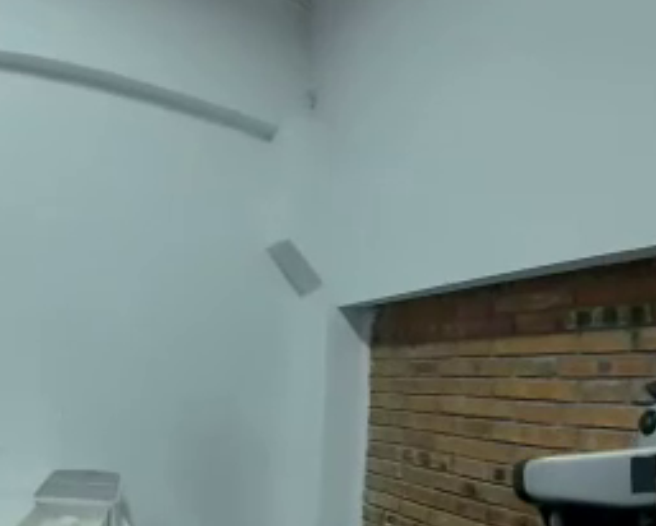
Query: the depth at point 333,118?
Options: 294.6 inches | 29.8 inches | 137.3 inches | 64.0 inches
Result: 64.0 inches
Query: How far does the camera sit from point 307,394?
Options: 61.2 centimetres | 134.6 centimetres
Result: 134.6 centimetres
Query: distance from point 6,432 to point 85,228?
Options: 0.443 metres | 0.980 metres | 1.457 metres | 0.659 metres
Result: 0.659 metres
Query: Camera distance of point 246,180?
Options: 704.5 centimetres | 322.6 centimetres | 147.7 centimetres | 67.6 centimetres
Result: 147.7 centimetres
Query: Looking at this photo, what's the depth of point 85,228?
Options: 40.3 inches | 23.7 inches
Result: 40.3 inches
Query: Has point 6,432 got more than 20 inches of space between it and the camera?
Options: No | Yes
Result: Yes
